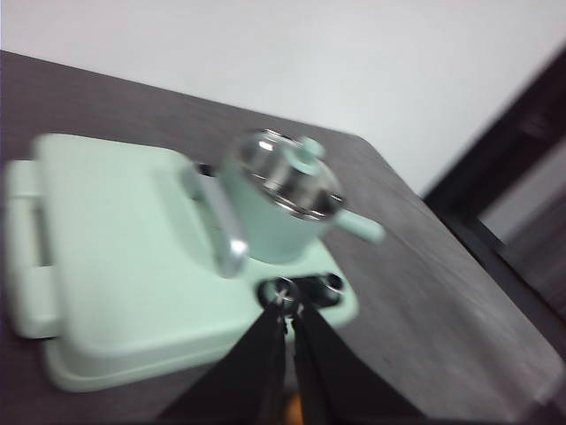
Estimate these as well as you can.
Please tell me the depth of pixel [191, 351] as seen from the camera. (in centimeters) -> Roughly 34.3 cm.
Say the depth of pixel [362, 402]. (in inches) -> Estimated at 2.8 in.
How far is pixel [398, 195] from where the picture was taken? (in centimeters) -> I'd say 103.1 cm.
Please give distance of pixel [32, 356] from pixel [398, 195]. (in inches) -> Best guess: 34.2 in.
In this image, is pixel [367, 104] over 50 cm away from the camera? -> yes
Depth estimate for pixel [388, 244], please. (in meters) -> Its depth is about 0.806 m.
